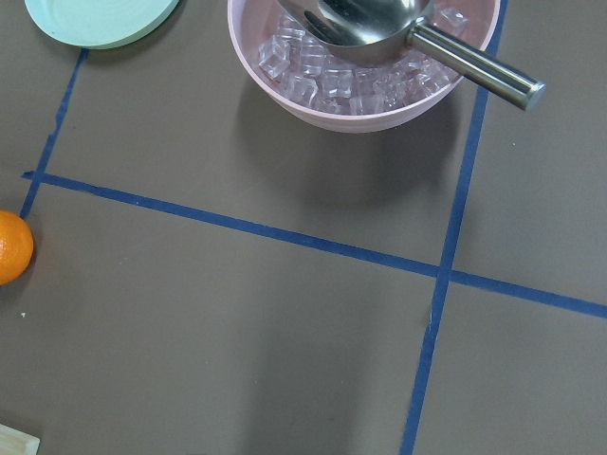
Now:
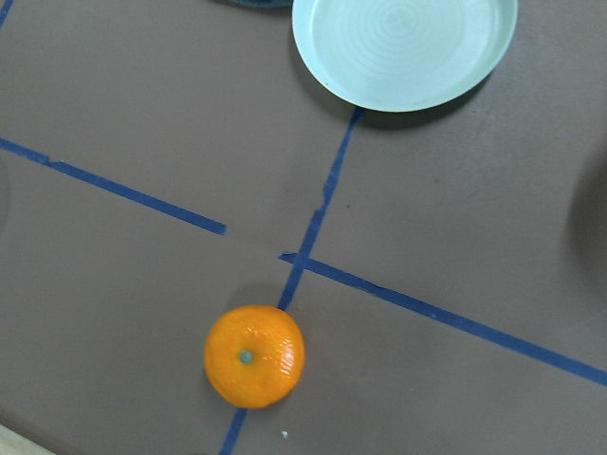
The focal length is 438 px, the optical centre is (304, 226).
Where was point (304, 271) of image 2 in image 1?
[41, 184]
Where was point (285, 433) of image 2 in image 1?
[23, 314]
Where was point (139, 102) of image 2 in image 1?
out of view
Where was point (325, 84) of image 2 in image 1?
[51, 33]
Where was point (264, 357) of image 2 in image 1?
out of view
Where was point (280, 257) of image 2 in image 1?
[21, 176]
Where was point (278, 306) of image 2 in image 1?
[19, 215]
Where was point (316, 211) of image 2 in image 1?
[49, 136]
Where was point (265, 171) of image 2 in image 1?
[11, 109]
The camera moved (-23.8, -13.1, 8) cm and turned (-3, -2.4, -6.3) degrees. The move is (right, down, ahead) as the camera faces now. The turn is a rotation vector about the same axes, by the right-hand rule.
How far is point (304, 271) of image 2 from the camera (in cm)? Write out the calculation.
In image 1: (41, 184)
Lens distortion: small
With the camera's turn undone = (41, 184) rotated by (3, 2.4, 6.3) degrees = (71, 135)
Shift in x = 71 − 304 = -233 px
Pixels from centre = 71 − 304 = -233 px
Depth = (focal length × move right − pixels from centre × move ahead) / shift = (438 × (-23.8) − (-233) × 8) / (-233) = (-10424.4 − (-1864)) / (-233) = -8560.4 / (-233) = 36.7 cm
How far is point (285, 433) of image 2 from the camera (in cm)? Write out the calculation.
In image 1: (23, 314)
Lens distortion: small
With the camera's turn undone = (23, 314) rotated by (3, 2.4, 6.3) degrees = (44, 259)
Shift in x = 44 − 285 = -241 px
Pixels from centre = 44 − 304 = -260 px
Depth = (focal length × move right − pixels from centre × move ahead) / shift = (438 × (-23.8) − (-260) × 8) / (-241) = (-10424.4 − (-2080)) / (-241) = -8344.4 / (-241) = 34.6 cm
